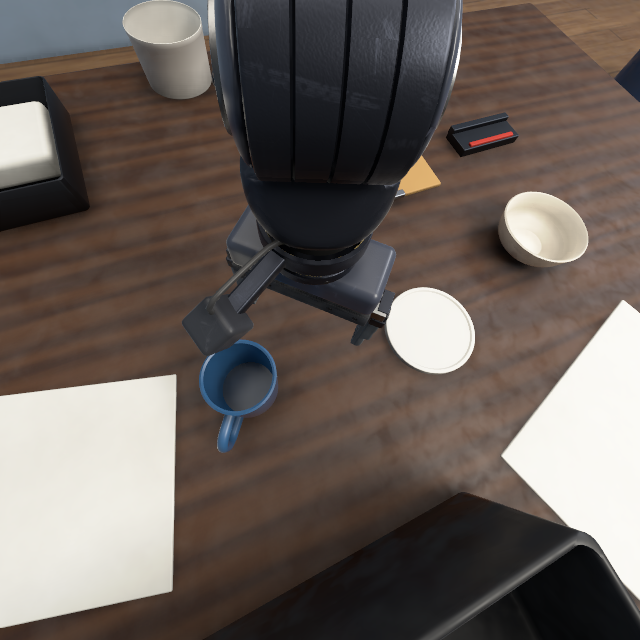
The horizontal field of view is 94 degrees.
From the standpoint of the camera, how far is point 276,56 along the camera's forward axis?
7.6 centimetres

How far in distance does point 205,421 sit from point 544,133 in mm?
813

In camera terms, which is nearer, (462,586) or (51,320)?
(462,586)

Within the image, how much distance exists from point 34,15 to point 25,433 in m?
2.27

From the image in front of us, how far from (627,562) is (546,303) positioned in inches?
12.82

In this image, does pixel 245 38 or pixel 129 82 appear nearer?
pixel 245 38

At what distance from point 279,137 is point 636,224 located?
2.435ft

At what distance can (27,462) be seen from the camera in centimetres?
32.7

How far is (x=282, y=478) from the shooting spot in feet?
1.13

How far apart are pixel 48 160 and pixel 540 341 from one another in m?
0.74

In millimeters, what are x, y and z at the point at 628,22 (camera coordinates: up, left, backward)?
(2300, -2385, -2311)

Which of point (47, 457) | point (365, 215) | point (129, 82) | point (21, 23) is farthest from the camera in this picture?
point (21, 23)

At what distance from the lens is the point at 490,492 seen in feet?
1.18

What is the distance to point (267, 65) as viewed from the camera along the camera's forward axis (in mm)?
77

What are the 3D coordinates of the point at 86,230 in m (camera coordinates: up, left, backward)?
(0.131, 0.342, -0.438)

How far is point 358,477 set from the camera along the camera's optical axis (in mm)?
353

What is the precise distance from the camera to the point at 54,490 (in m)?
0.32

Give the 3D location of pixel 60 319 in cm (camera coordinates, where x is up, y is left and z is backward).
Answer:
(0.1, 33.8, -38.9)

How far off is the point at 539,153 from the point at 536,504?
0.61m

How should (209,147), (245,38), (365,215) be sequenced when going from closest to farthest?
(245,38) → (365,215) → (209,147)

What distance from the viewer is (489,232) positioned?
502 mm

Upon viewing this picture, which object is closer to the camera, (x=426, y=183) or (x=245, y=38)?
(x=245, y=38)

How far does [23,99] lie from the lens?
0.47 m
